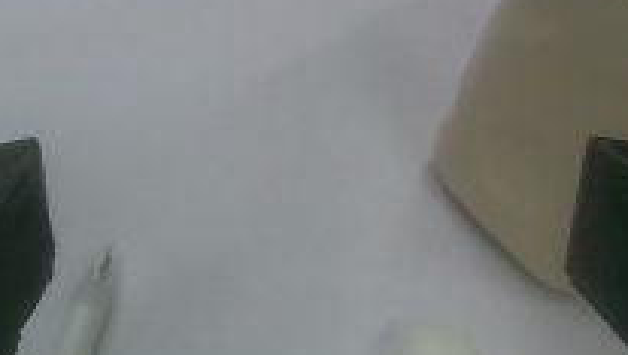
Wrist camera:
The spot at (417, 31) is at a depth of 0.325 m.
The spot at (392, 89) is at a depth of 0.294 m.
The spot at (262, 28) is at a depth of 0.302 m.
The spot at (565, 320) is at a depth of 0.237 m.
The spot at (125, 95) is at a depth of 0.259 m.
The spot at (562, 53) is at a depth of 0.189 m.
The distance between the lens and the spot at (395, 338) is 0.218 m.
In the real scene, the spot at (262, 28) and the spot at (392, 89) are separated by 0.066 m, point to point.
